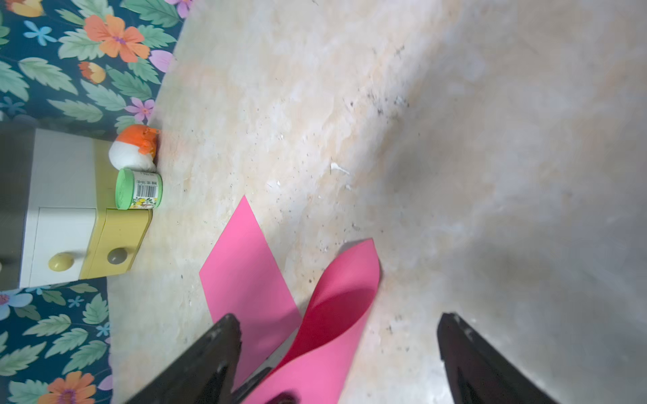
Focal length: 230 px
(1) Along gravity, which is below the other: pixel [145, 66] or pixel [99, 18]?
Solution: pixel [145, 66]
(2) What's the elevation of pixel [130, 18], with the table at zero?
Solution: around 0.060 m
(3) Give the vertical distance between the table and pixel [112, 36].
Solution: around 0.076 m
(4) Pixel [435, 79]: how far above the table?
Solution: around 0.000 m
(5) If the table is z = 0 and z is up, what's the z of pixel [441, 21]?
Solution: around 0.000 m
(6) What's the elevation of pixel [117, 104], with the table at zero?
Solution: around 0.049 m
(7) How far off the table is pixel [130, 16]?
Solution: around 0.061 m
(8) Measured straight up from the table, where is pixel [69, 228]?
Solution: around 0.108 m
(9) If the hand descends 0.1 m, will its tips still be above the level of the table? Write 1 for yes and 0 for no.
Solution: 0
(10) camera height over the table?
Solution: around 0.145 m
